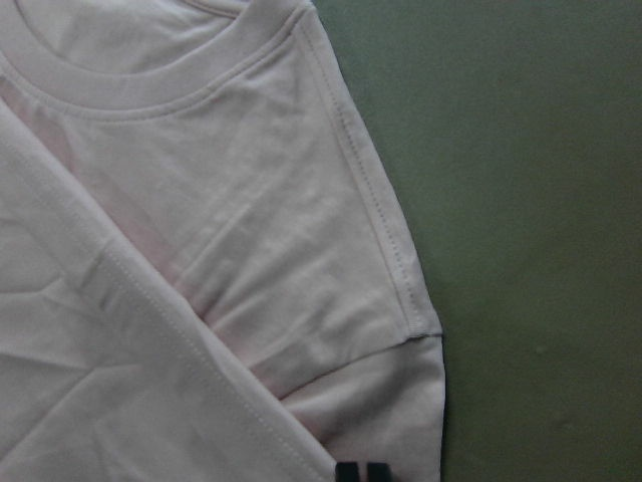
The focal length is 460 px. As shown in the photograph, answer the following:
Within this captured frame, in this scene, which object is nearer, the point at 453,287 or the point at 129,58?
the point at 453,287

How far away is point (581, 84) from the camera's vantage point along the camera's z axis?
166mm

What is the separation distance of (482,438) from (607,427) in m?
0.04

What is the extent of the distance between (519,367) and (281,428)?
0.277 ft

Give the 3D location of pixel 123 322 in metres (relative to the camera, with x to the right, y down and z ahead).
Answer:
(-0.076, 0.032, 0.177)

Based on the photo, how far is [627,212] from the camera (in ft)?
0.52

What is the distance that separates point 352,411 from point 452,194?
0.277 ft

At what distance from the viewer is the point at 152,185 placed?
186 millimetres

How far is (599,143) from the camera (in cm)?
16.2

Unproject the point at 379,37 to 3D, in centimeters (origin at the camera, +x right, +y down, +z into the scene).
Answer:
(2.2, -7.8, 18.0)

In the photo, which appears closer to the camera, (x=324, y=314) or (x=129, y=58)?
(x=324, y=314)

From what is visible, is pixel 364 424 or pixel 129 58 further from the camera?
pixel 129 58

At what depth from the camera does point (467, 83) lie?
172 millimetres

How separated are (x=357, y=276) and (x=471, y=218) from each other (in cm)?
4.6

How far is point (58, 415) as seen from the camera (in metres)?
0.18

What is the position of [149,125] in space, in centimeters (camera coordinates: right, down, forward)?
(-7.1, -4.7, 19.0)

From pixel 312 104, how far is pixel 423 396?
0.11 m

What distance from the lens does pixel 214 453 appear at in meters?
0.17

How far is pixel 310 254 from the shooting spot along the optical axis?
0.563ft

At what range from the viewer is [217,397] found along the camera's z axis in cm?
16.8

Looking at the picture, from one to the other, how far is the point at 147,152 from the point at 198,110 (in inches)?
1.04
